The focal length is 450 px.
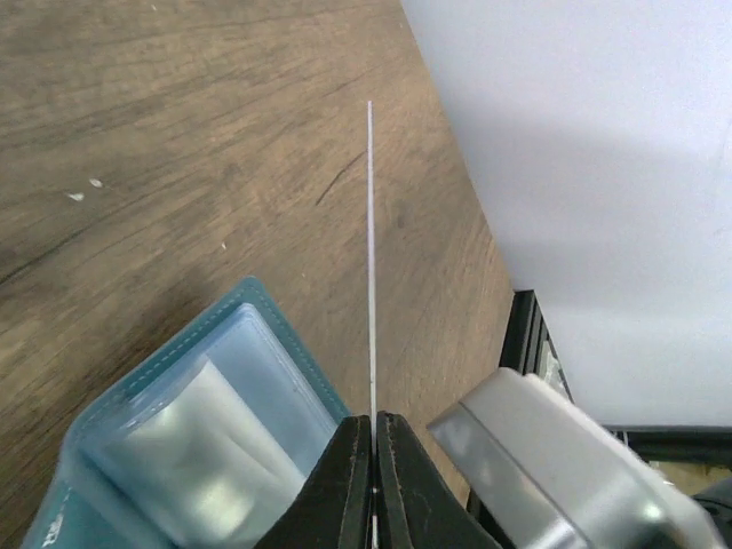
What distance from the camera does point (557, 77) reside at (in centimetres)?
42.2

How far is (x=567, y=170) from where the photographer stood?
46.9 centimetres

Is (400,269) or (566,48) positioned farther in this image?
(566,48)

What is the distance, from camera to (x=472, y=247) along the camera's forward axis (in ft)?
1.41

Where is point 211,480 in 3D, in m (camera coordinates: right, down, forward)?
(-0.051, 0.064, 0.141)

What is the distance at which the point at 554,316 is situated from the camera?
1.929ft

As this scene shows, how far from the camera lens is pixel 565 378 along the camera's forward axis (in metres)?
0.65

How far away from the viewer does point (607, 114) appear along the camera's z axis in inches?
16.76

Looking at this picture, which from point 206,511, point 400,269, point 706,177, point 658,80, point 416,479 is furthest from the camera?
point 706,177

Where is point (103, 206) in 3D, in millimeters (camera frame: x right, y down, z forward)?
(-89, -24, 149)

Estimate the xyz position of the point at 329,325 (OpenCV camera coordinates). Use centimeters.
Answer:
(-2.1, 2.5, 23.6)

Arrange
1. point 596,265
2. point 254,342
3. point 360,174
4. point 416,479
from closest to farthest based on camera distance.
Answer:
point 416,479
point 254,342
point 360,174
point 596,265

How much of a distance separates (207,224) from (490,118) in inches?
14.58

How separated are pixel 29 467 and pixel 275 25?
0.736 feet

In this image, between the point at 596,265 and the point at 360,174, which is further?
the point at 596,265

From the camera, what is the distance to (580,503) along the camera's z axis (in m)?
0.07

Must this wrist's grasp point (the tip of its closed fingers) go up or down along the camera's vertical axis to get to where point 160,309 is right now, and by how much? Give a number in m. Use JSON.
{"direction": "up", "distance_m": 0.024}

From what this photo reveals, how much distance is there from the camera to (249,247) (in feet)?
0.65

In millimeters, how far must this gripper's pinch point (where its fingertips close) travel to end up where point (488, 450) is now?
24

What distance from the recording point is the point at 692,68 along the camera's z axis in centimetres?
38.2

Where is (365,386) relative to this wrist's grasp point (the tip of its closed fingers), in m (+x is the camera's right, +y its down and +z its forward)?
(-0.004, 0.026, 0.158)

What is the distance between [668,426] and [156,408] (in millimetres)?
725

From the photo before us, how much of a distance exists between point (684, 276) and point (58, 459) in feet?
1.89

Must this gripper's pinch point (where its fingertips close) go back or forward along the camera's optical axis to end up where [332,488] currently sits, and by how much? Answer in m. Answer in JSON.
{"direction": "back", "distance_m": 0.033}

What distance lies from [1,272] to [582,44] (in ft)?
1.49

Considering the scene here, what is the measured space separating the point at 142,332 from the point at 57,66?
0.09 meters

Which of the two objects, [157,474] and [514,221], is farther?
[514,221]
